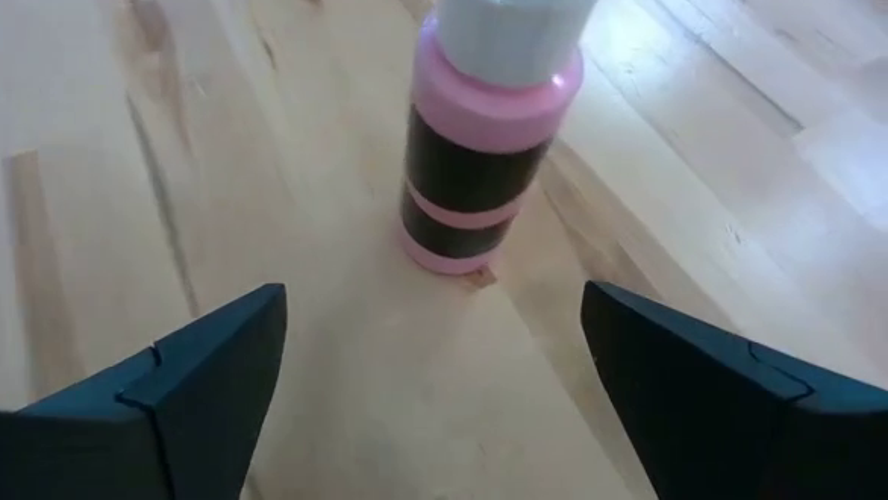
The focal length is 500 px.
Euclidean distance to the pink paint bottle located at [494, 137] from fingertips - 3.9 centimeters.
